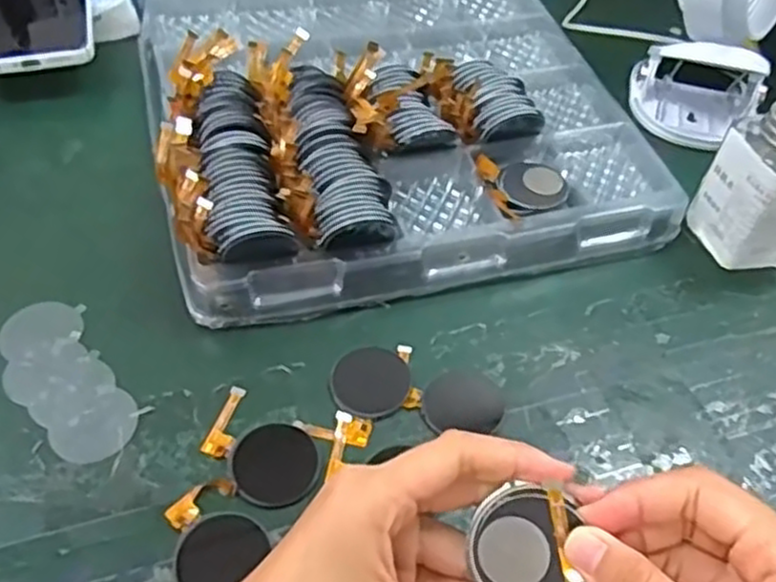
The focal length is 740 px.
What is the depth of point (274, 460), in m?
0.346
